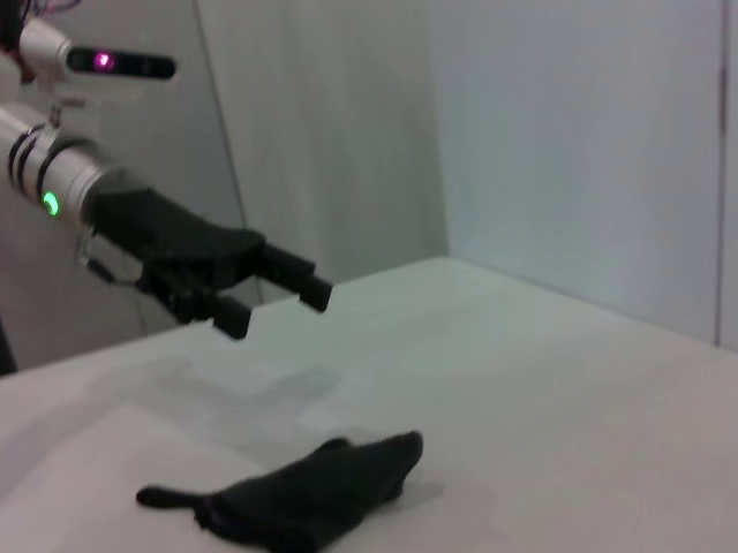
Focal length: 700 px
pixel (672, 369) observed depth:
54.6cm
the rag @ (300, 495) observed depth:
40.8cm
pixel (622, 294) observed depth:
64.0cm
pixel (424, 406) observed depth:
52.9cm
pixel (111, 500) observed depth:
45.4cm
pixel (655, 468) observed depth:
43.1cm
